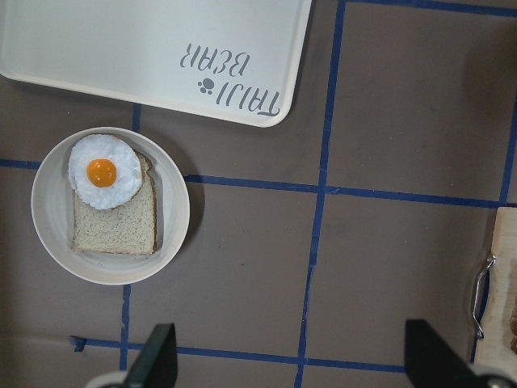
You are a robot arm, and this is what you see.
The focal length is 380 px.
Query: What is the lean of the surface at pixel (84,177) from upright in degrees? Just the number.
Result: 76
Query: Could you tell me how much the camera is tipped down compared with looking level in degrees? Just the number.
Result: 83
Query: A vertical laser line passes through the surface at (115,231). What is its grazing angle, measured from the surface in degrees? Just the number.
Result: 90
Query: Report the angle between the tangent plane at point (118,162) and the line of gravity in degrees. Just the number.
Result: 79
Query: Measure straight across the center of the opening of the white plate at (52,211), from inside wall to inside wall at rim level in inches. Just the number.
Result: 7.4
